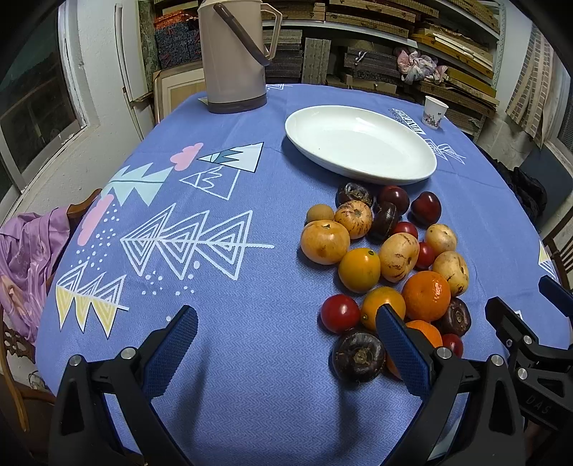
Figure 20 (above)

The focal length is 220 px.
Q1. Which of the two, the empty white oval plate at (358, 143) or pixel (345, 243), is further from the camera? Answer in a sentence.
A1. The empty white oval plate at (358, 143), it's more distant.

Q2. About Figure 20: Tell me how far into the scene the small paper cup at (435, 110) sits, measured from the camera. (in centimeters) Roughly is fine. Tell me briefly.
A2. Roughly 42 cm from the viewpoint.

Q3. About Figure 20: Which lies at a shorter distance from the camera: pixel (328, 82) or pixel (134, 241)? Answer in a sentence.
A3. Pixel (134, 241) is nearer the lens.

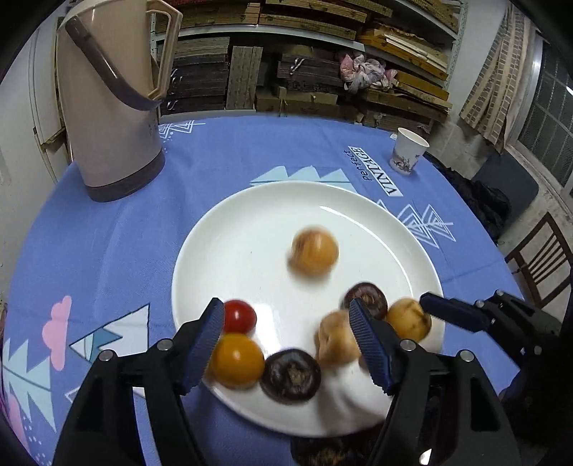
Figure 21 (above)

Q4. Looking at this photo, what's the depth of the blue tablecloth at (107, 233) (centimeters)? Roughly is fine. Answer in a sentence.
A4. I'd say 21 cm.

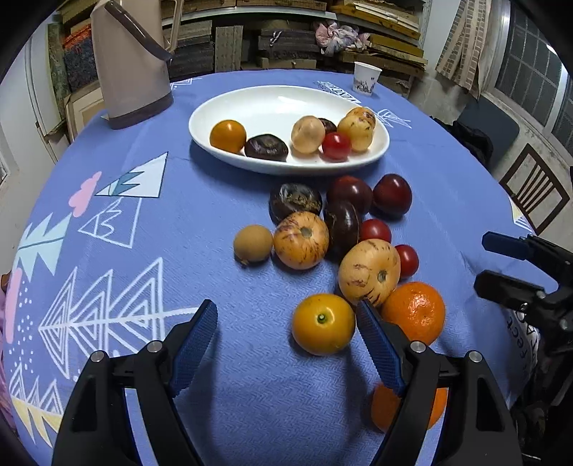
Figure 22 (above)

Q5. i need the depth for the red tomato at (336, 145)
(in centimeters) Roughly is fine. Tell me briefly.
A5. Close to 21 cm.

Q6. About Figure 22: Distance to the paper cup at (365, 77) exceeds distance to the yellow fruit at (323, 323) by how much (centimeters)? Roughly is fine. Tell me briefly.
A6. 30 cm, approximately.

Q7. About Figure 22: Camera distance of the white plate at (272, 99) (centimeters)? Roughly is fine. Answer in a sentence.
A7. I'd estimate 32 cm.

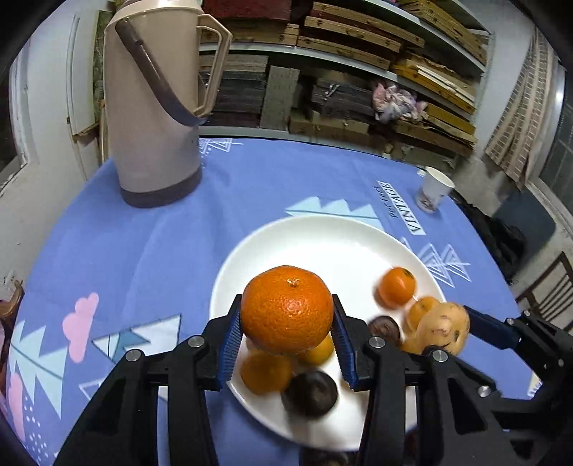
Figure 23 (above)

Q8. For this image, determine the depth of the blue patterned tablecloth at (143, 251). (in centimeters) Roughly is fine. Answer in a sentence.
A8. It's roughly 24 cm from the lens.

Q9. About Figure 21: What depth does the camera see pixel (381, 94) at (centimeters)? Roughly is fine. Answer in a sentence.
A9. I'd say 97 cm.

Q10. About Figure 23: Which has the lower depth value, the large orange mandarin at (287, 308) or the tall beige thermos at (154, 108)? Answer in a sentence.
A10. The large orange mandarin is closer.

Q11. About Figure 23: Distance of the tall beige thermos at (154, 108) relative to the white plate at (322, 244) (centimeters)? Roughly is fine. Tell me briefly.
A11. ~28 cm

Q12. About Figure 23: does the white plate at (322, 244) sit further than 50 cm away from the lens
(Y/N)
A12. N

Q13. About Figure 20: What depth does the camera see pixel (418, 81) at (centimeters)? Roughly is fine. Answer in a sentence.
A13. The depth is 92 cm.

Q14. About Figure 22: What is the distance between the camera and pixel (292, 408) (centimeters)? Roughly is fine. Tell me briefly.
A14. About 11 cm from the camera.

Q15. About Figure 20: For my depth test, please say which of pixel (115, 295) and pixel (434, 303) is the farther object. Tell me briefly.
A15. Looks like pixel (115, 295).

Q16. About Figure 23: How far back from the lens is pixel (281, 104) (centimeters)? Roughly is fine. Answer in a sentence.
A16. It's 107 cm away.

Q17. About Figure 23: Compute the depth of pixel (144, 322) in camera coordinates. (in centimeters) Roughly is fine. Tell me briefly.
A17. Maybe 18 cm.

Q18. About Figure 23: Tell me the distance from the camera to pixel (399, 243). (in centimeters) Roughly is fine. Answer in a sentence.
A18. It's about 26 cm away.

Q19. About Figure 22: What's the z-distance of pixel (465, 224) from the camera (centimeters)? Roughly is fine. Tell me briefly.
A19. 21 cm or so.

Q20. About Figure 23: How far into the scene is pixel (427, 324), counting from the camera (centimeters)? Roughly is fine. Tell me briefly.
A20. About 12 cm.

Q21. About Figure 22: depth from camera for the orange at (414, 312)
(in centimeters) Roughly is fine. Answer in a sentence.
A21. It's about 11 cm away.

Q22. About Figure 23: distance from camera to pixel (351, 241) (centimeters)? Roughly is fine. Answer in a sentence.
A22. It's 28 cm away.

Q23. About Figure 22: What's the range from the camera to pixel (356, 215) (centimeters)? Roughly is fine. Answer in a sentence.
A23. Pixel (356, 215) sits about 15 cm away.

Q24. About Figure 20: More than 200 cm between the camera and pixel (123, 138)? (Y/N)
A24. N

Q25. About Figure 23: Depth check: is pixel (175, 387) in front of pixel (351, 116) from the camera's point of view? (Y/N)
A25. Y

